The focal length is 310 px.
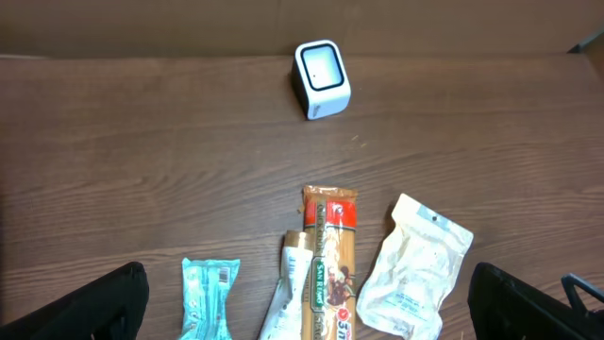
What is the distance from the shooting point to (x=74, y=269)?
44.9 centimetres

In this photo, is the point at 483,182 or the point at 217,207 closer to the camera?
the point at 217,207

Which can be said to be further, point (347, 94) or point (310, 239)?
point (347, 94)

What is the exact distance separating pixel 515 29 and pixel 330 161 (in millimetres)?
560

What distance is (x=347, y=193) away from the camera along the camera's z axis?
21.47 inches

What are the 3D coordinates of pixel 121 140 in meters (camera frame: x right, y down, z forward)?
(-0.318, -0.054, 0.532)

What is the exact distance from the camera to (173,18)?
21.61 inches

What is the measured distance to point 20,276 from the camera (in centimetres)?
43.4

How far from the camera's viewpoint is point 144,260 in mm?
470

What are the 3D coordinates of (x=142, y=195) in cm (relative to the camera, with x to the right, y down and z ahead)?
(-26.5, 4.1, 50.4)

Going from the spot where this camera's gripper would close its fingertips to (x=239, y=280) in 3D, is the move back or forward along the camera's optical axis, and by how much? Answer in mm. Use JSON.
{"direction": "forward", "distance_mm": 387}

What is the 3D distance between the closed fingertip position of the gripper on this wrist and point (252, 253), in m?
0.426

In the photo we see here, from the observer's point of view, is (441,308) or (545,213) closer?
(441,308)

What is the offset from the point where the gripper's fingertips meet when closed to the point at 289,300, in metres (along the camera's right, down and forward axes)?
(-0.019, 0.152, 0.344)

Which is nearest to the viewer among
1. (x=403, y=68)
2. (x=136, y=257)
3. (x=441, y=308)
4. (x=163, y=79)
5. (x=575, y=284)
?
(x=575, y=284)

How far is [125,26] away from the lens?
0.556 meters

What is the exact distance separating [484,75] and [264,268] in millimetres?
694

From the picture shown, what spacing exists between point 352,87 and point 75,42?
550 millimetres

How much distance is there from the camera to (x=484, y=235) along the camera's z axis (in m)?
0.587

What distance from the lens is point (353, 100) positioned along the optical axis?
0.651 metres

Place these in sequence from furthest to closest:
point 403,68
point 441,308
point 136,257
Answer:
point 403,68, point 441,308, point 136,257

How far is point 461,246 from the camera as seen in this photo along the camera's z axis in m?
0.541

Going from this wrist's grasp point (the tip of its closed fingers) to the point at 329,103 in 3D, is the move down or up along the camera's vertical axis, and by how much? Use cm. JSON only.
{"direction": "up", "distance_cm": 16.3}

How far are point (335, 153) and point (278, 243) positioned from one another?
0.668ft

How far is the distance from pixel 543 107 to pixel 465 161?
30.1cm

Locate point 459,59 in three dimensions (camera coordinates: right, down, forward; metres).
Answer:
(0.386, -0.276, 0.754)
